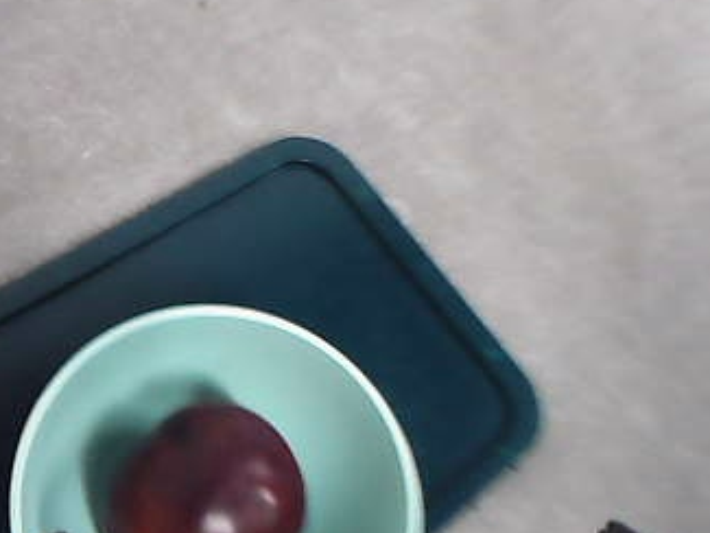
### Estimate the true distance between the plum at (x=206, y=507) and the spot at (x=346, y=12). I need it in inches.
10.5

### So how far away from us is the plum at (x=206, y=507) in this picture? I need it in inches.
11.6

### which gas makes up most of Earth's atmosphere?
Nitrogen

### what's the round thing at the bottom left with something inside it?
It's a light green bowl.

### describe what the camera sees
A light green bowl holding a dark red, round fruit sits on a dark teal tray, on a pale greyish surface.

